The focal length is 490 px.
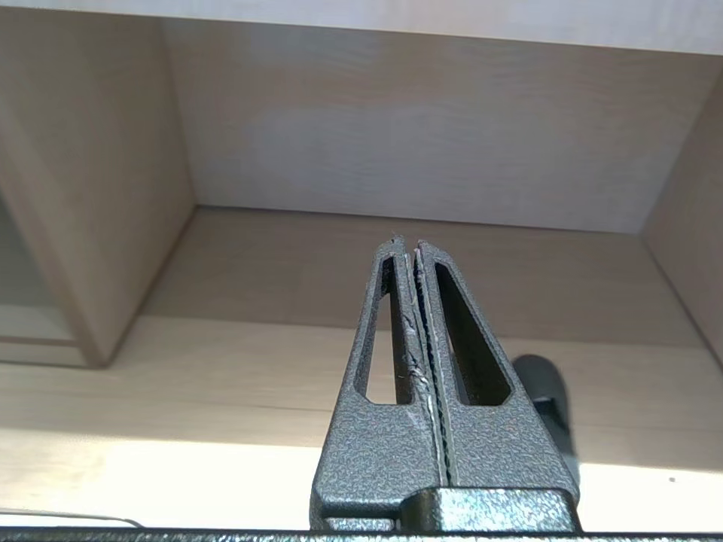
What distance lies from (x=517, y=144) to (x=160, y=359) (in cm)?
87.9

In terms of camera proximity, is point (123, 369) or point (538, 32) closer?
point (538, 32)

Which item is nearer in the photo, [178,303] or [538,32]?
[538,32]

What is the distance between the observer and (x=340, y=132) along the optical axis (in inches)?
44.04

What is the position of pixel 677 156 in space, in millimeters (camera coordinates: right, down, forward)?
(728, -263, 1094)

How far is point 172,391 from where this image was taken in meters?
0.857

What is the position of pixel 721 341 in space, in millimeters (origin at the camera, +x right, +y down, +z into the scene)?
(705, 138, 927)

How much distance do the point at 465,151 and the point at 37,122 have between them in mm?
825

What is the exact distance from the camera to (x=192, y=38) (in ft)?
3.318

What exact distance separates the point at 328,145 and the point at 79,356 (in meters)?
0.669

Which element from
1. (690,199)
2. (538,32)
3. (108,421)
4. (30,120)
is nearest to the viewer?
(538,32)

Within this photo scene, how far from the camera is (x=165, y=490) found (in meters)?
0.729

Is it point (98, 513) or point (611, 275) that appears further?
point (611, 275)

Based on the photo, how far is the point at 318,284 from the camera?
3.490ft

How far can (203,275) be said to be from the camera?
1.074 m

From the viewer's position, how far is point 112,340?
894mm

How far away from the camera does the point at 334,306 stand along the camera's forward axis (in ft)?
3.331

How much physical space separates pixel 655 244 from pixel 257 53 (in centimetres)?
102.0

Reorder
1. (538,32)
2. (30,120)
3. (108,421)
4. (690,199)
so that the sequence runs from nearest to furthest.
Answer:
1. (538,32)
2. (30,120)
3. (108,421)
4. (690,199)

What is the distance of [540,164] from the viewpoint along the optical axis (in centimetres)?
113.3

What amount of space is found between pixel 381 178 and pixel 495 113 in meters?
0.300

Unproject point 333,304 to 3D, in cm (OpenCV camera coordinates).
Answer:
(-5.8, 6.9, 102.3)

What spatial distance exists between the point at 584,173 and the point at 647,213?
0.209 meters
